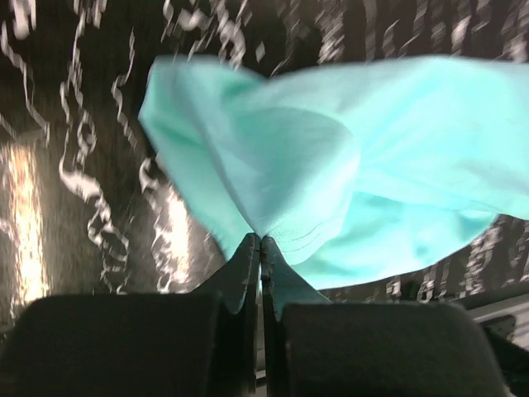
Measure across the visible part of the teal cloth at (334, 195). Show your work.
True span ≈ 20.7 cm
Endpoints: (334, 66), (335, 286)
Apparent span = √((335 − 334)² + (286 − 66)²) = 220 px
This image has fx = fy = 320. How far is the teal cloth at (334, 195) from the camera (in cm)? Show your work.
Depth = focal length × true span / apparent span = 320 × 20.7 / 220 = 30.1 cm
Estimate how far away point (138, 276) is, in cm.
26.8
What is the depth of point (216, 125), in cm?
20.7
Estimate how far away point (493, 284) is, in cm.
51.3
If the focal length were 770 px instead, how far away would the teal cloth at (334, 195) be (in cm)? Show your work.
Depth = focal length × true span / apparent span = 770 × 20.7 / 220 = 72.5 cm
